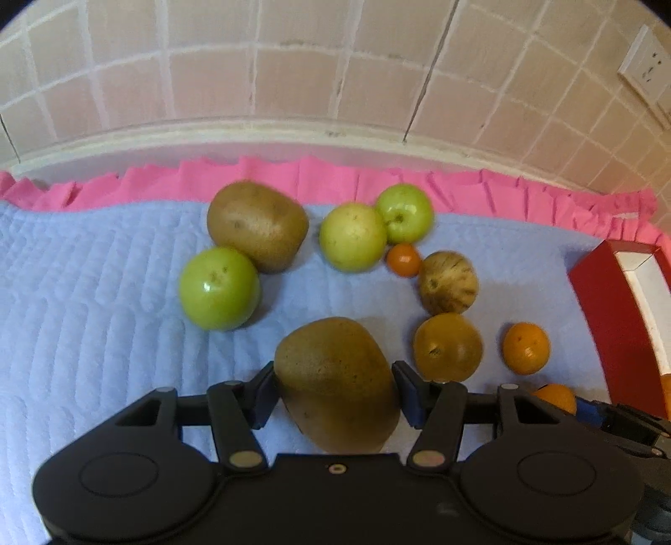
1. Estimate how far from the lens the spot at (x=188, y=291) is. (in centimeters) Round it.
15cm
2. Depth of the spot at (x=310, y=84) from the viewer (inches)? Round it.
9in
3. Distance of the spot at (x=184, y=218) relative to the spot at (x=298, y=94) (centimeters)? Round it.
14cm
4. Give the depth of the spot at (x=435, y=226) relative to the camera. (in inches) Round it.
10in
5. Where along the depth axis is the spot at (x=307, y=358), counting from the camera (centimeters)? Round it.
12cm
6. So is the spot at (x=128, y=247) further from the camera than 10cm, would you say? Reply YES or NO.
YES
